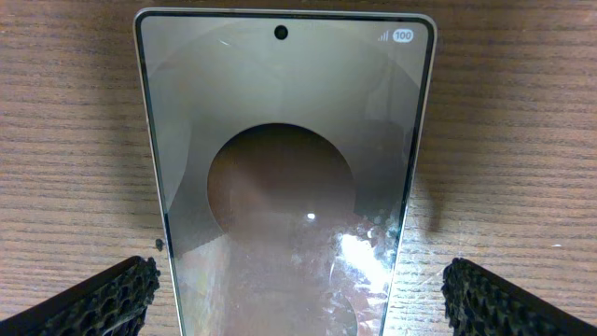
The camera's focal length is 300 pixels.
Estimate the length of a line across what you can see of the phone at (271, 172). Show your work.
True span ≈ 8.1 cm
Opposite edges: (155, 171), (412, 175)
Apparent span = √((412 - 155)² + (175 - 171)²) = 257 px
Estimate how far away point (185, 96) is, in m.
0.086
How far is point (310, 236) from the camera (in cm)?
10.4
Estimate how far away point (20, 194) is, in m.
0.106
